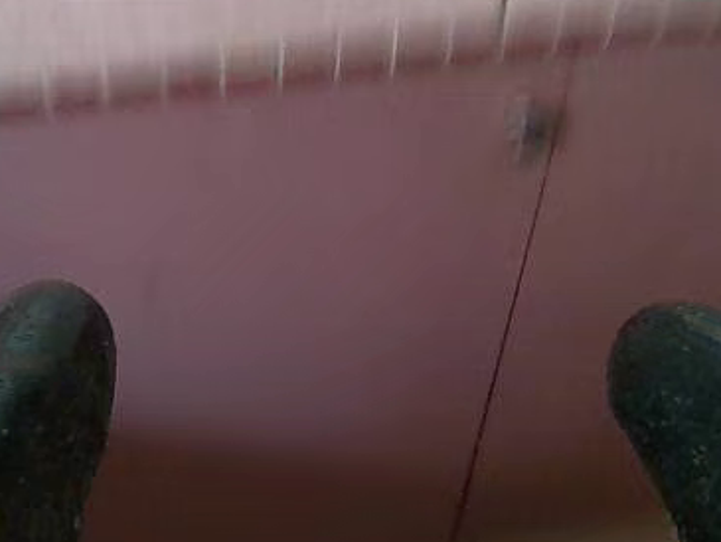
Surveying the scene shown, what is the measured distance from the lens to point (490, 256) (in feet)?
1.545

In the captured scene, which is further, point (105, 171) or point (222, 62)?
point (105, 171)

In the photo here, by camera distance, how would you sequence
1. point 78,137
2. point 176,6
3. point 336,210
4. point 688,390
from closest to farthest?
point 688,390 → point 176,6 → point 78,137 → point 336,210

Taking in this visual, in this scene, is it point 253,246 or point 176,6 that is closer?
point 176,6

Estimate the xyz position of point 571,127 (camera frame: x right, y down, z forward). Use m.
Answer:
(0.104, -0.071, 0.404)

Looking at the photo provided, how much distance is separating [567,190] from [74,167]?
0.257 meters

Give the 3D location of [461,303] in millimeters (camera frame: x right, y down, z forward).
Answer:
(62, 21, 501)

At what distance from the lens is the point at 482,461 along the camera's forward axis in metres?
0.690

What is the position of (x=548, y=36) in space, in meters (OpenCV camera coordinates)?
(0.068, -0.085, 0.295)

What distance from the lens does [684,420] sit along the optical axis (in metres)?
0.087

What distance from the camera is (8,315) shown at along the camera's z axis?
0.283 feet

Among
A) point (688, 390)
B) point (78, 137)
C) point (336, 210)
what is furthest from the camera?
point (336, 210)

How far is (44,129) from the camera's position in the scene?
33.8cm

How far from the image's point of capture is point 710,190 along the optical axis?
46.2cm

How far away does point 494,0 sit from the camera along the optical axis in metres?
0.278

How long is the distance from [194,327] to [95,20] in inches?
9.67

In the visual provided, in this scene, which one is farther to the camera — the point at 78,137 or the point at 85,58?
the point at 78,137

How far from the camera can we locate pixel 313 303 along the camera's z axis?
47.3 centimetres

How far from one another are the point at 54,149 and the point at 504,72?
0.674 feet

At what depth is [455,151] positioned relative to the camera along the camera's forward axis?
40.0 centimetres

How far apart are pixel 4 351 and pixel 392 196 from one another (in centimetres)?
34.7

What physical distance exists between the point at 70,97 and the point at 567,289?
13.40 inches
